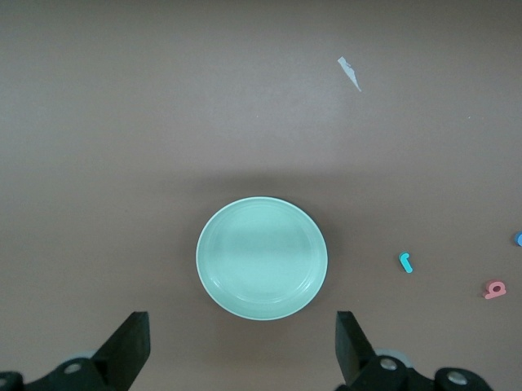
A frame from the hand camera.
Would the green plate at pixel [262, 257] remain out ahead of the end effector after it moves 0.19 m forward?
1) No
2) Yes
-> 2) Yes
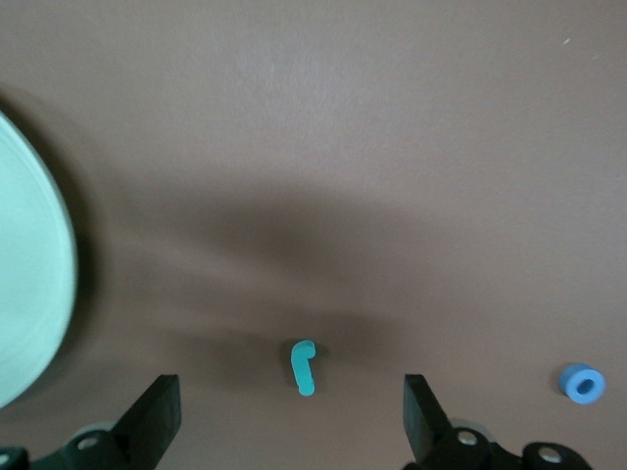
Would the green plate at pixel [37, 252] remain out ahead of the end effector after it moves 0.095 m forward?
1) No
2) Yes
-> 1) No
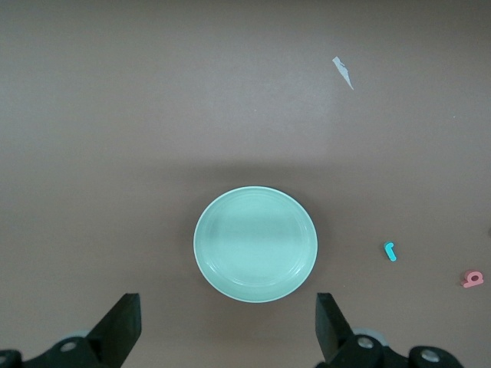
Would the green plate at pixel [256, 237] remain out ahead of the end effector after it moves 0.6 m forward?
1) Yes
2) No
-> 2) No
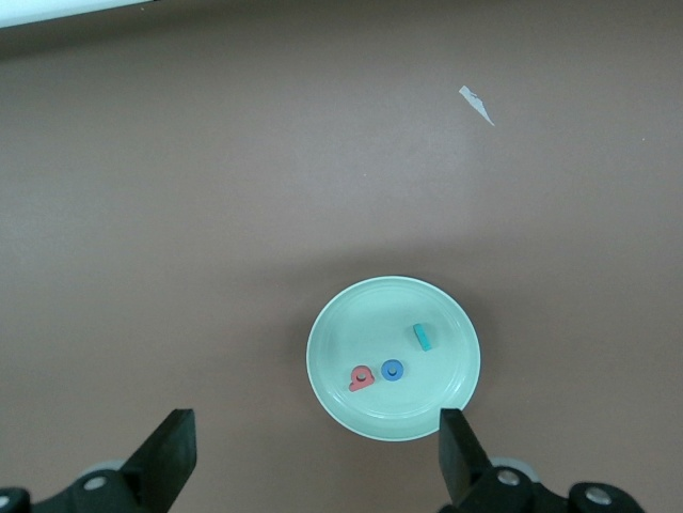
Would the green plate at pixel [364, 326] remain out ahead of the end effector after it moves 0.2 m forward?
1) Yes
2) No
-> 1) Yes
